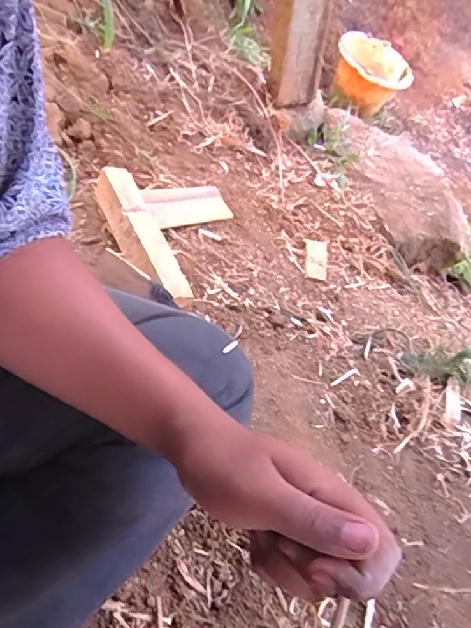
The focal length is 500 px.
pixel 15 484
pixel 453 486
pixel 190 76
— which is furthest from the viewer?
pixel 190 76

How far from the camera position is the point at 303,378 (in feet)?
2.15

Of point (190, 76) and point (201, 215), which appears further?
point (190, 76)

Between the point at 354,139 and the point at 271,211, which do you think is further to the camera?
the point at 354,139

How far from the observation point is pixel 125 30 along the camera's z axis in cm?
96.4

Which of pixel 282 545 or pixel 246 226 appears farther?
pixel 246 226

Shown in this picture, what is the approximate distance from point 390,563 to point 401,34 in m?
2.66

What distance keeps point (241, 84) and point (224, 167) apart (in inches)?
8.85

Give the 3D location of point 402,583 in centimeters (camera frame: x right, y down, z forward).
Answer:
(16.8, 27.1, 49.2)

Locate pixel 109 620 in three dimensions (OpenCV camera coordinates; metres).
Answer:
(-0.104, 0.254, 0.395)

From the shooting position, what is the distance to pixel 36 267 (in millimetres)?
339

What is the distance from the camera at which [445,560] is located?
546 millimetres

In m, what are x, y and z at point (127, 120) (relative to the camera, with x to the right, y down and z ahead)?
(-0.189, -0.336, 0.897)

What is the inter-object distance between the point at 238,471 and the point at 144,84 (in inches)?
33.97

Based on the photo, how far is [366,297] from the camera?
855 mm

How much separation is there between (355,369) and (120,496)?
42.9 cm

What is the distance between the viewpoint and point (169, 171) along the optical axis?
2.831ft

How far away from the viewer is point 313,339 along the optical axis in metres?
0.70

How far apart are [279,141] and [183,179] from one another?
10.00 inches

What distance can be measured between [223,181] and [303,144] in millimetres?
274

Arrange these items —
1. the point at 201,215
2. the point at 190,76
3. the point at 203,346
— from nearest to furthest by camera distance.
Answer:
the point at 203,346, the point at 201,215, the point at 190,76

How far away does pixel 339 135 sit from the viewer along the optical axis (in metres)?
1.09

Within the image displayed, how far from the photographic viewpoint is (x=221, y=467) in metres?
0.26
